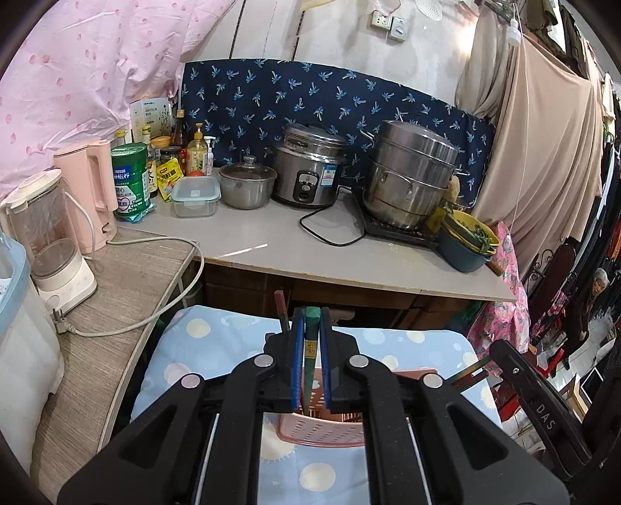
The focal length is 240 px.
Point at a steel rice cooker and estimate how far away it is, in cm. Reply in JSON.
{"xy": [311, 167], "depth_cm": 70.9}
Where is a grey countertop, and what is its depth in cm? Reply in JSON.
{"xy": [272, 241], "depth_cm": 61.7}
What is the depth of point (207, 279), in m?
0.698
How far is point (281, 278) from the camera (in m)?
0.701
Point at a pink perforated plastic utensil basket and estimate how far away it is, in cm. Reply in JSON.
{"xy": [322, 433], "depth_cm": 22.4}
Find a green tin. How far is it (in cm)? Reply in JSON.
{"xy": [130, 179], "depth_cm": 47.5}
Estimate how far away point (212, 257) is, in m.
0.516
